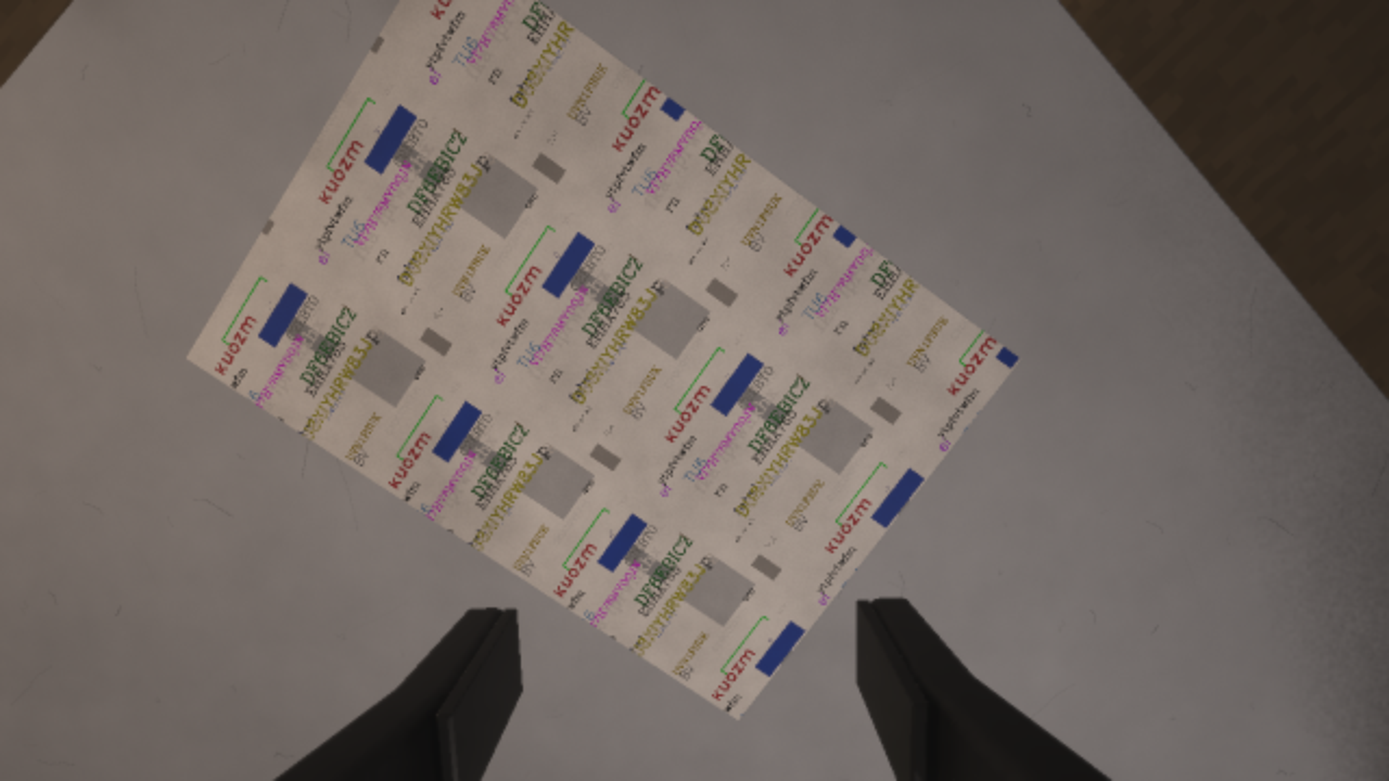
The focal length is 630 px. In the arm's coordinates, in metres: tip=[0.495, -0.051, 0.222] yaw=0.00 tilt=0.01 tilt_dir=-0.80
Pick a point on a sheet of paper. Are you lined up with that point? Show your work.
Sheet of paper: at (597, 341)
Going straight down, the gripper lands at: (692, 447)
Gap right in the image ≈ -0.040 m
Gap up in the image ≈ 0.048 m
Image right, in the arm's axes = (cos(yaw), sin(yaw)) = (cos(0.00), sin(0.00)) = (1.000, 0.000)
Image up, in the arm's axes = (-sin(yaw), cos(yaw)) = (0.000, 1.000)
Move = gap right · image right + gap up · image up = -0.040 · (1.000, 0.000) + 0.048 · (0.000, 1.000) = (-0.040, 0.048) m
Goal = tip + move = (0.495, -0.051) + (-0.040, 0.048) = (0.455, -0.003) m
Distance to move = √((-0.040)² + 0.048²) = 0.062 m
Lined up (within 0.02 m)? 0.062 ≥ 0.02, so no
